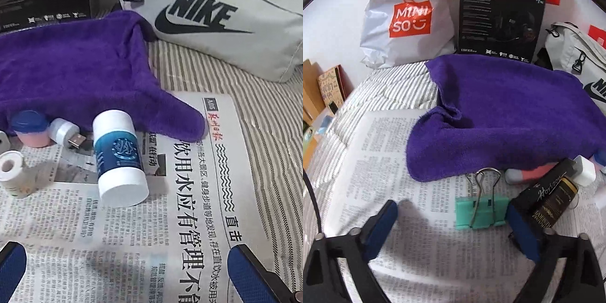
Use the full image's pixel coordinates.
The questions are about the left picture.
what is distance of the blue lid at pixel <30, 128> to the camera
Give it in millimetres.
roughly 198mm
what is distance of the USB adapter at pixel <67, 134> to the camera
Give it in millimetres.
roughly 206mm
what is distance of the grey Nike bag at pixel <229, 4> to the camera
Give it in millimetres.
roughly 228mm
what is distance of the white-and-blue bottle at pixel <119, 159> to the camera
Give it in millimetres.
roughly 169mm
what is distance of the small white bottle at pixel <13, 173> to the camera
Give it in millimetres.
roughly 170mm
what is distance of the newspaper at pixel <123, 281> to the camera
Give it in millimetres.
roughly 152mm
